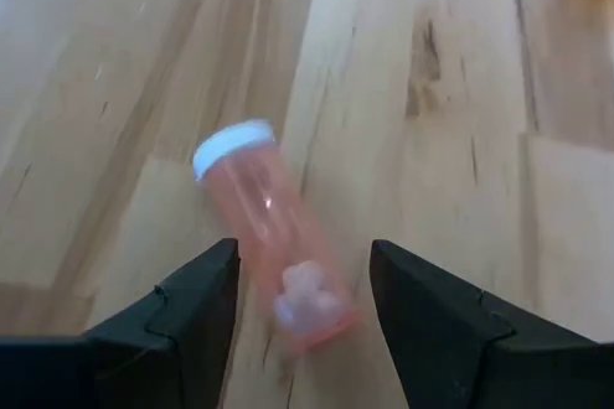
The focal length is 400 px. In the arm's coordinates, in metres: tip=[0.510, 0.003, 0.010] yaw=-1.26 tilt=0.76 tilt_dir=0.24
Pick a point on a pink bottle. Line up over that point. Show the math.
Pink bottle: pixel (272, 248)
Spot straight below the gripper: (304, 273)
Error right in the picture ≈ -0.010 m
Error up in the picture ≈ 0.007 m
Picture right, in the arm's axes = (cos(yaw), sin(yaw)) = (cos(-1.26), sin(-1.26)) = (0.306, -0.952)
Picture up, in the arm's axes = (-sin(yaw), cos(yaw)) = (0.952, 0.306)
Move = error right * picture right + error up * picture up = -0.010 * (0.306, -0.952) + 0.007 * (0.952, 0.306) = (0.004, 0.012) m
New position = tip + move = (0.510, 0.003) + (0.004, 0.012) = (0.514, 0.015) m
Length of the move = sqrt(0.004^2 + 0.012^2) = 0.013 m
Lined up to begin with (within 0.02 m)? 0.013 < 0.02, so yes
